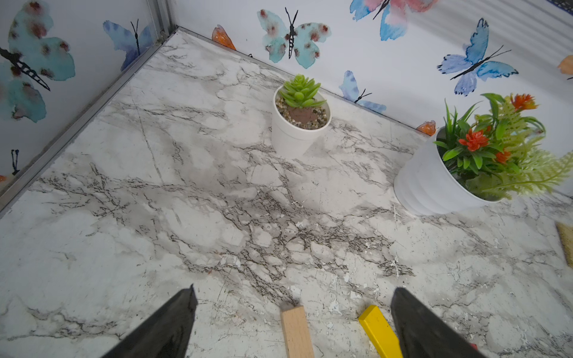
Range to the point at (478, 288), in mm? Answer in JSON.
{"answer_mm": 356}
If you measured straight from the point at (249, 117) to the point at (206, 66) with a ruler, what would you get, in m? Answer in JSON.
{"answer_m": 0.142}
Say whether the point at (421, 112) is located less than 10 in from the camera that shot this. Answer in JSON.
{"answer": false}
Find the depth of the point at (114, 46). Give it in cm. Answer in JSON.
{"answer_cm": 37.5}
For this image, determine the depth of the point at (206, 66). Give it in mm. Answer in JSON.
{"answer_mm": 405}
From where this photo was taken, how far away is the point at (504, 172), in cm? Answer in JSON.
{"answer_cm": 26.8}
